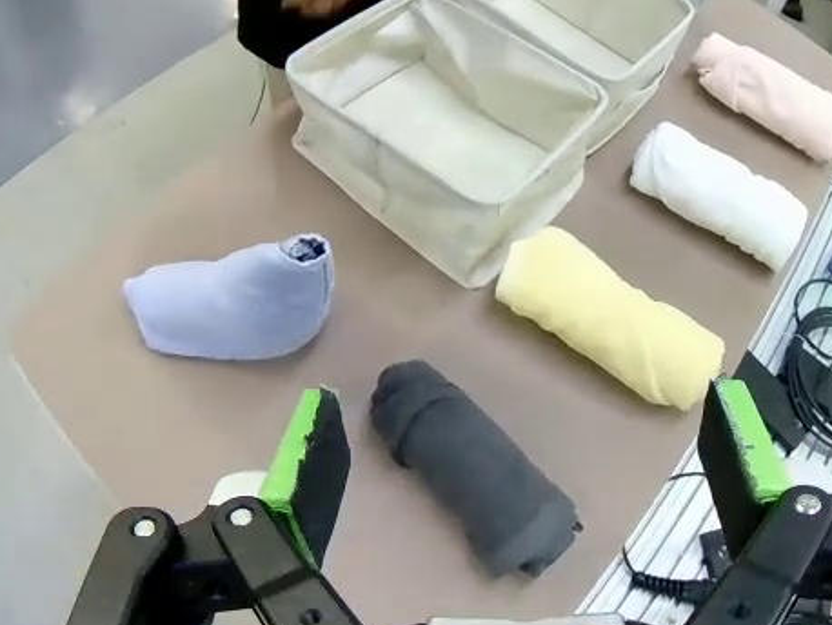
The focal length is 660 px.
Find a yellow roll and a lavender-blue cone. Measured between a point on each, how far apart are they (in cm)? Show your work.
Yellow roll: at (611, 317), depth ≈ 59.5 cm
Lavender-blue cone: at (237, 298), depth ≈ 49.8 cm
Gap in the image plane ≈ 31.4 cm
Depth gap = 59.5 - 49.8 = 9.7 cm
Total distance = √(gap in the image plane² + depth gap²) = √(31.4² + 9.7²) = 32.9 cm
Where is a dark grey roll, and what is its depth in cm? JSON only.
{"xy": [473, 467], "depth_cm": 49.3}
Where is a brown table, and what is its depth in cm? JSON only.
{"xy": [100, 389], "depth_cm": 52.4}
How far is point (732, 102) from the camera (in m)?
0.86
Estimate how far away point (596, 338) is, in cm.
59.7
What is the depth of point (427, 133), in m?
0.76
